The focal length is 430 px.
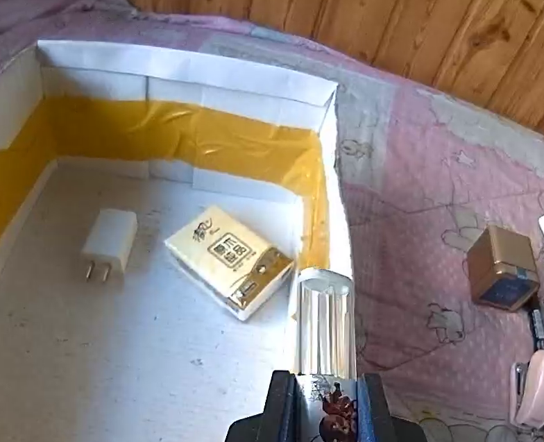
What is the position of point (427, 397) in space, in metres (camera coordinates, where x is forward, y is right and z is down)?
(0.265, 0.107, 0.121)

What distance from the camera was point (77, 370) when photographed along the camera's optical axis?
0.787 feet

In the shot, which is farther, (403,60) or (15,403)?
(403,60)

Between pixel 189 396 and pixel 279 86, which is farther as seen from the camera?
pixel 279 86

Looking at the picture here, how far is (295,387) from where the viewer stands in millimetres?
114

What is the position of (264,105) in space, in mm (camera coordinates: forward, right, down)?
(289, -7, -79)

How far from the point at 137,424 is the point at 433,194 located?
33.4cm

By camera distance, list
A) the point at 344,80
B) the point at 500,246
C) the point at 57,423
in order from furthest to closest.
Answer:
the point at 344,80
the point at 500,246
the point at 57,423

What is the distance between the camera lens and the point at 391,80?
0.54 metres

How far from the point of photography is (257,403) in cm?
24.7

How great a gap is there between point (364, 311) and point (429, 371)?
2.56 inches

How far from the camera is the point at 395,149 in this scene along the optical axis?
0.44 m

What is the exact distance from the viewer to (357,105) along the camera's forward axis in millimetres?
484

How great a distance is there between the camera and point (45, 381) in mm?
230

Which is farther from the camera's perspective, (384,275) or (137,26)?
(137,26)

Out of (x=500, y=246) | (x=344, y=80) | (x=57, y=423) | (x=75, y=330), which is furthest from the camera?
(x=344, y=80)

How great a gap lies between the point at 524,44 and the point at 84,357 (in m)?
0.61

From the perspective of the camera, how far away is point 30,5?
478 mm

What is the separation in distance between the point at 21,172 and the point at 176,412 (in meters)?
0.21

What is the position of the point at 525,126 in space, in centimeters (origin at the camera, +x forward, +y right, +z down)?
(56.7, 38.2, -15.7)

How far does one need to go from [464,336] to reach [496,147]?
0.30 meters

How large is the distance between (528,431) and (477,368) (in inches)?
2.66

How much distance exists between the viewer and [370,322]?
0.30m
